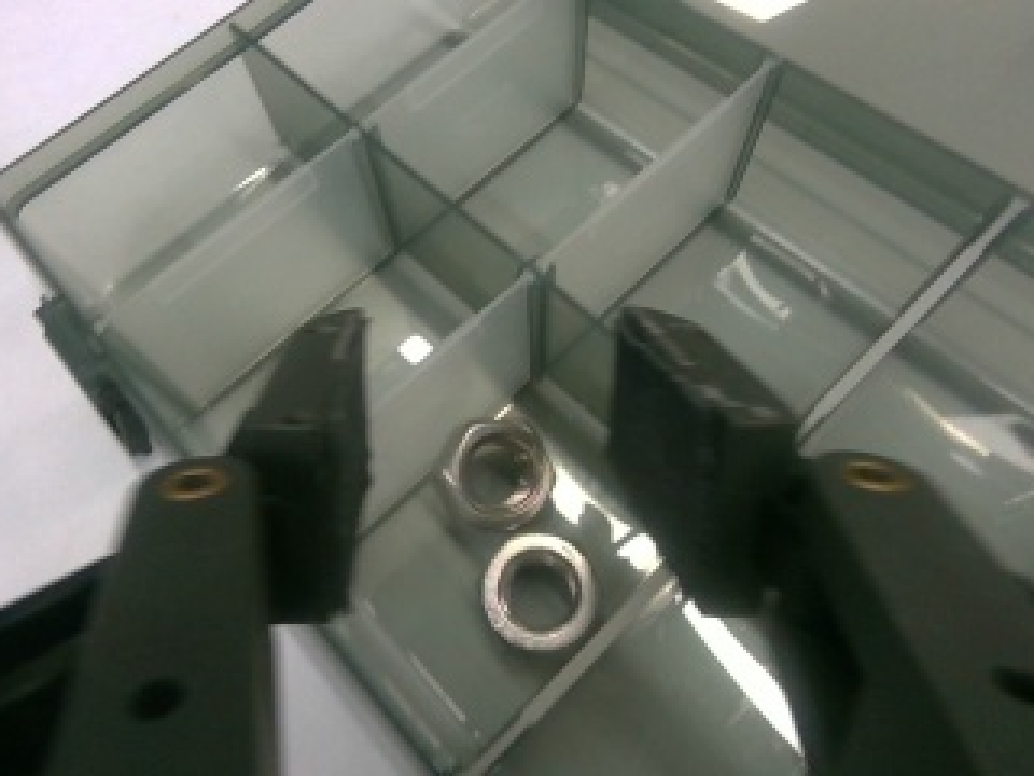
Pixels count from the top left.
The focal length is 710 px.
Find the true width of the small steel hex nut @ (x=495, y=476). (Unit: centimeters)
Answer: 2
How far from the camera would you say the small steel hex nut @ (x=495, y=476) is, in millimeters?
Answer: 148
